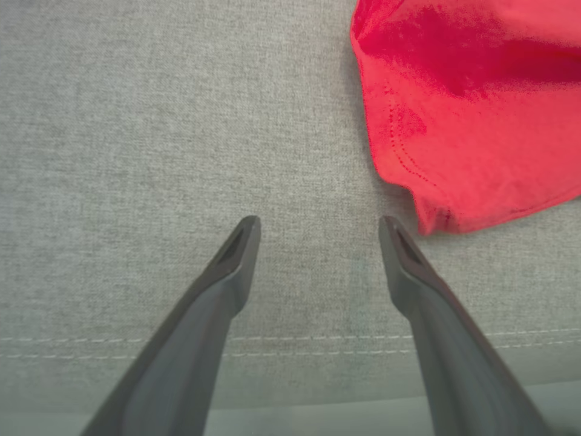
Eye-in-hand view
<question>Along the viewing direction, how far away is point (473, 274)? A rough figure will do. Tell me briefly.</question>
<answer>Close to 129mm.</answer>
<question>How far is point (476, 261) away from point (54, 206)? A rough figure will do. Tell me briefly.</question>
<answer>Approximately 178mm.</answer>
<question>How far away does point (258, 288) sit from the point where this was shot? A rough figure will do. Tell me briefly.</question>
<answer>Its depth is about 122mm.</answer>
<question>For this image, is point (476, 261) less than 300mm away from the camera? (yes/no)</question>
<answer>Yes.</answer>
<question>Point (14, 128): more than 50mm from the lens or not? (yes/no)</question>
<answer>Yes.</answer>
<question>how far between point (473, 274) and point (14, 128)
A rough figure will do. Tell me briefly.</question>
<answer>Roughly 204mm.</answer>
